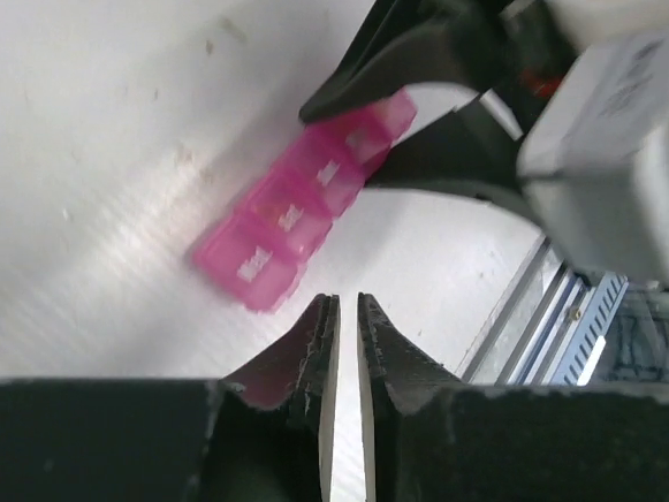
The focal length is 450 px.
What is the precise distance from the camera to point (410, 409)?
42mm

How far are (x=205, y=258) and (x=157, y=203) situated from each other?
0.034 metres

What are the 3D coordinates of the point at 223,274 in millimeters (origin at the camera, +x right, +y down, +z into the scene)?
(-46, 10, 190)

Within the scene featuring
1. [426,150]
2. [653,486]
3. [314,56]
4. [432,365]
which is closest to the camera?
[653,486]

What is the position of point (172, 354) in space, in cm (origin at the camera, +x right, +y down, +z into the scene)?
(-7.0, 4.4, 19.6)

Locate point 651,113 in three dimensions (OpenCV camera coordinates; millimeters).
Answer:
(60, -26, 83)

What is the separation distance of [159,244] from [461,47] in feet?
0.465

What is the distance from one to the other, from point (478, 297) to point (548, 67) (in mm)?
193

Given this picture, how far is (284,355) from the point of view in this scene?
9.1 centimetres

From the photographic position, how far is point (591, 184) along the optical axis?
87 millimetres

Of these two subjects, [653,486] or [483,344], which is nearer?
[653,486]

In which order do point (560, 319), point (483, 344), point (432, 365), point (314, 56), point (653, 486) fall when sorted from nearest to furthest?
point (653, 486), point (432, 365), point (314, 56), point (483, 344), point (560, 319)

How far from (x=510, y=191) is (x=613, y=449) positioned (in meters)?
0.155

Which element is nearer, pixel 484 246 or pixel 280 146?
pixel 280 146

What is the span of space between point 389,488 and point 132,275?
6.14 inches

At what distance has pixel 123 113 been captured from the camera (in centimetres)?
19.0

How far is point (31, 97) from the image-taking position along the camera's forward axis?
173 millimetres

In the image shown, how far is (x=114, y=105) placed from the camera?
7.41 inches

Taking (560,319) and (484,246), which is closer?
(484,246)

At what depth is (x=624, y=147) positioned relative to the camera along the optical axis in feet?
0.268

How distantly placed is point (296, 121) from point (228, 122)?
3.6 centimetres

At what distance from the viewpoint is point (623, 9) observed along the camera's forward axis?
0.115 metres

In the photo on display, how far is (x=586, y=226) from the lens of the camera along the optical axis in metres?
0.098
